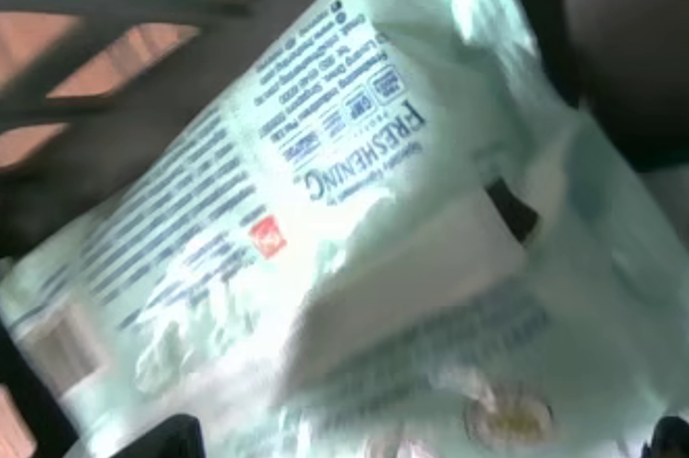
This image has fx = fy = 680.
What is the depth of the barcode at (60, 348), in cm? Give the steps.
Physical size ≈ 1.3 cm
Endpoints: (44, 326), (83, 381)
Size in the image = √((83 − 44)² + (381 − 326)²) = 67 px
Depth = focal length × physical size / size in the image = 680 × 1.3 / 67 = 13.2 cm
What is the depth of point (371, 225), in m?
0.090
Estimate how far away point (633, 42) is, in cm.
9.5
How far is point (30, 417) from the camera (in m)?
0.157
